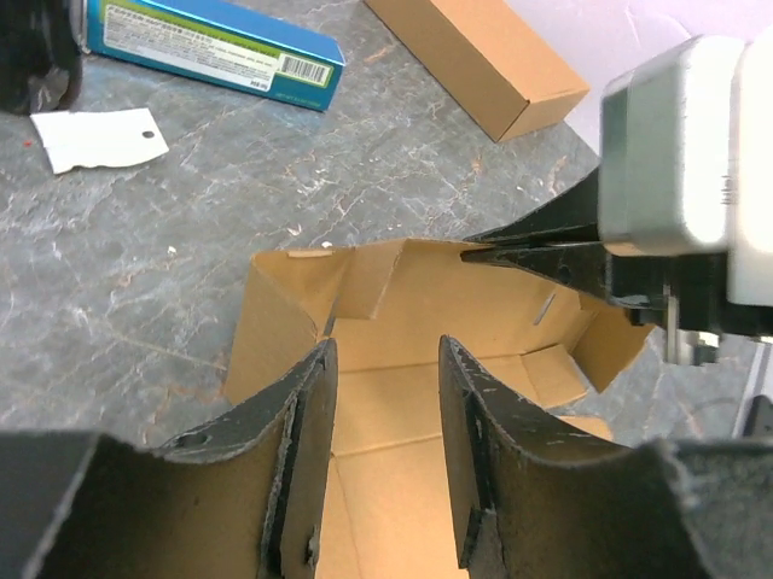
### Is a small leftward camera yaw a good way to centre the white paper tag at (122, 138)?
Yes.

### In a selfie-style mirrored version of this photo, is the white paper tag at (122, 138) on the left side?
No.

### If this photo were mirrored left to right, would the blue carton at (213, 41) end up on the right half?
Yes.

